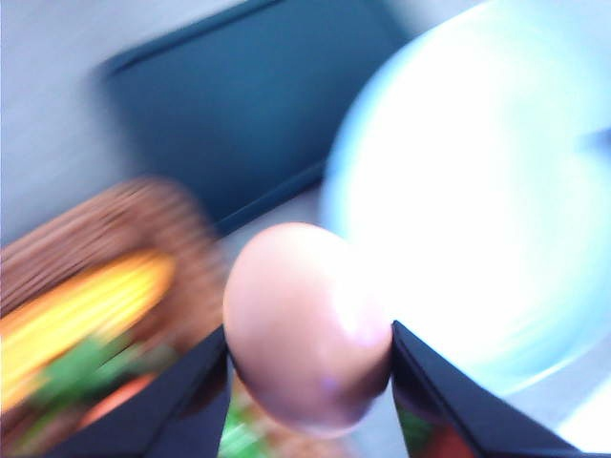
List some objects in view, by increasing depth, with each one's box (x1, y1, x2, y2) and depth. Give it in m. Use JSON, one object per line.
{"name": "green vegetable", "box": [32, 337, 128, 408], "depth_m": 0.250}
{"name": "yellow corn", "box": [0, 250, 174, 411], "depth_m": 0.263}
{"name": "brown basket", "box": [0, 178, 348, 458], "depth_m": 0.267}
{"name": "dark blue tray", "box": [103, 0, 410, 234], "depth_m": 0.366}

